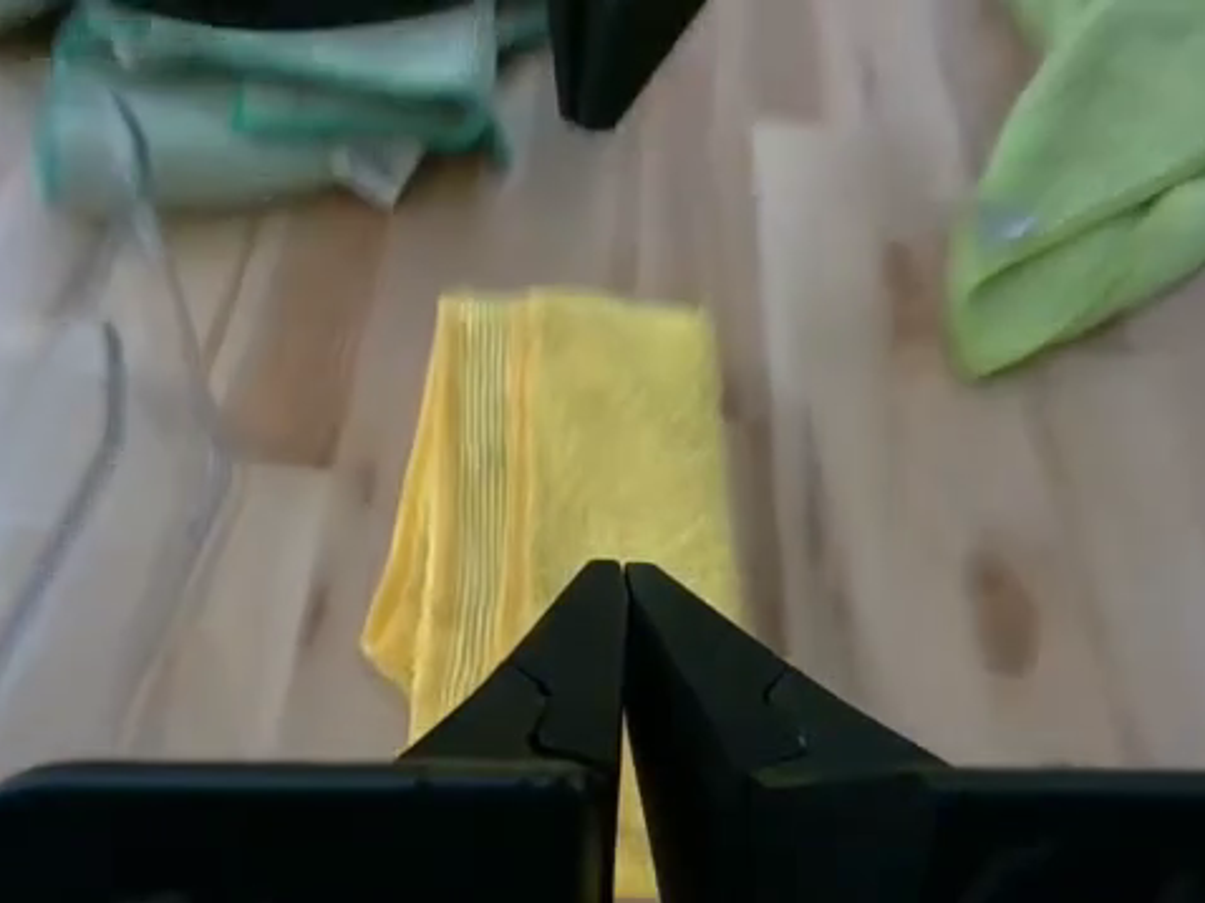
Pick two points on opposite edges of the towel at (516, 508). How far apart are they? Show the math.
Real size ≈ 9.4 cm
Edges: (397, 521), (723, 488)
Size in the image = √((723 - 397)² + (521 - 488)²) = 328 px
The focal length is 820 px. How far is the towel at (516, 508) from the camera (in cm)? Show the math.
Depth = focal length · real size / size in the image = 820 · 9.4 / 328 = 23.5 cm
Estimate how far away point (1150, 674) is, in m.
0.227
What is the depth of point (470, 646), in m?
0.210
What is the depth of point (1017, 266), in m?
0.285
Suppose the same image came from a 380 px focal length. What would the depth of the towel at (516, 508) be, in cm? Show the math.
Depth = focal length · real size / size in the image = 380 · 9.4 / 328 = 10.9 cm
